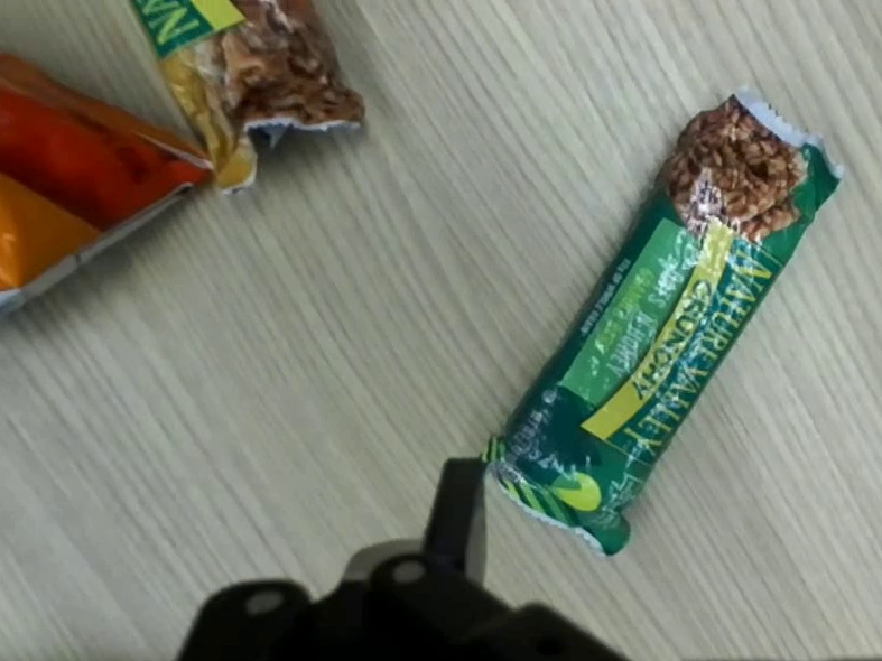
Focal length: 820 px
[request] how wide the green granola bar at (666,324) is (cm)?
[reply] Around 4.0 centimetres, I'd say.
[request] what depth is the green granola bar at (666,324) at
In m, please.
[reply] Approximately 0.219 metres.
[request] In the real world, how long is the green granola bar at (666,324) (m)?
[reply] close to 0.125 metres
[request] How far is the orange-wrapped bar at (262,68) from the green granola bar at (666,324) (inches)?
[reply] roughly 4.8 inches
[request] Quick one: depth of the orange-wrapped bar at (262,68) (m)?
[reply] I'd estimate 0.206 metres.
